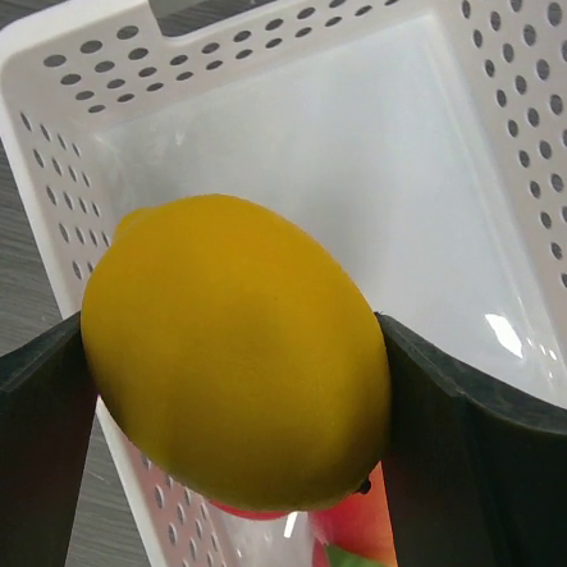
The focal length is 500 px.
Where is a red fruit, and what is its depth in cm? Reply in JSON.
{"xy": [355, 526], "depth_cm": 18.2}
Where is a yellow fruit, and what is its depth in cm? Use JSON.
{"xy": [234, 344], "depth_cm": 9.8}
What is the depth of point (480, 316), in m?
0.25
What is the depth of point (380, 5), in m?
0.23
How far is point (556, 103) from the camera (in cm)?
19.7
